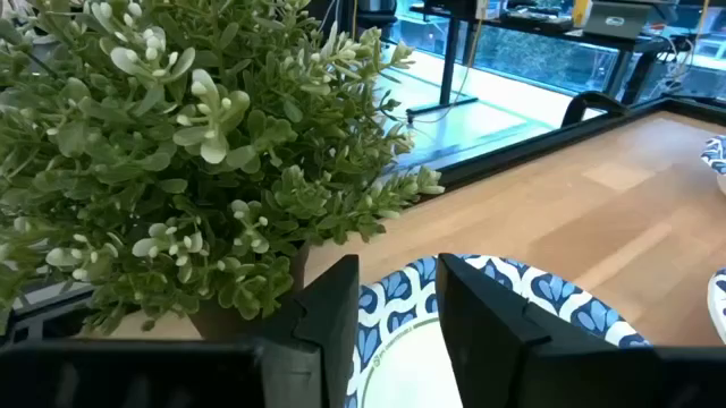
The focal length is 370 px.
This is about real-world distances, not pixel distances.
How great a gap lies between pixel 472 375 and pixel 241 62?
118 millimetres

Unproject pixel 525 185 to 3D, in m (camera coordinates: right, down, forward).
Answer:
(0.177, -0.026, 0.407)

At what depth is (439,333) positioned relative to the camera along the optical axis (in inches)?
9.12

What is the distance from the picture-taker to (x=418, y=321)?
234 mm

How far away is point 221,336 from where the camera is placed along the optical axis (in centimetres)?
20.9

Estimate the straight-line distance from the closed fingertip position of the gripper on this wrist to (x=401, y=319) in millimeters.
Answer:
130

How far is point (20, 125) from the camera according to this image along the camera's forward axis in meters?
0.110

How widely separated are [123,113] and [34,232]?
5.3 centimetres

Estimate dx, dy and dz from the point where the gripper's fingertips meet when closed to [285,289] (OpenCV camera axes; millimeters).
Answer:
(-39, 10, 22)

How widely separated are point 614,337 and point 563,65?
12.546 feet

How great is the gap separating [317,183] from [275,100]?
34 millimetres

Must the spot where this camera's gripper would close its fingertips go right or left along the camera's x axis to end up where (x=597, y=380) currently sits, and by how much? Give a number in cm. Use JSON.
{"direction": "right", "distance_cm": 1.8}

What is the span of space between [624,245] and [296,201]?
0.322 metres

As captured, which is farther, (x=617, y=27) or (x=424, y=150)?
(x=424, y=150)

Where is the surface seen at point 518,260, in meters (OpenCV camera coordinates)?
(0.128, 0.043, 0.306)

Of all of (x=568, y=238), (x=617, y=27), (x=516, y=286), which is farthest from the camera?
(x=617, y=27)

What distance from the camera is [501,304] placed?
7.4cm

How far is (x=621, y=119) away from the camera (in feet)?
1.825

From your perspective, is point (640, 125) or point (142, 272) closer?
point (142, 272)

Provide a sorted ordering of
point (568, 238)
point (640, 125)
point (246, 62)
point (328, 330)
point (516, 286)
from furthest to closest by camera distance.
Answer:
point (640, 125), point (568, 238), point (516, 286), point (246, 62), point (328, 330)

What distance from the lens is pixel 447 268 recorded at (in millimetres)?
95

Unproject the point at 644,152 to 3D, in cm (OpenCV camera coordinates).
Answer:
(37.4, -7.6, 48.7)

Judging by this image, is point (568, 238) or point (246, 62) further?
point (568, 238)

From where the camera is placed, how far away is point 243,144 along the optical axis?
111 millimetres

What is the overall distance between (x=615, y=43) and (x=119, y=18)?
216.1 cm

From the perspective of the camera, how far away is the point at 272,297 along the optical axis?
0.424 ft

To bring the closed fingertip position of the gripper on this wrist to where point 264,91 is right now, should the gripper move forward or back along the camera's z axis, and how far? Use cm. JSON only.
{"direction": "forward", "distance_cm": 2.3}
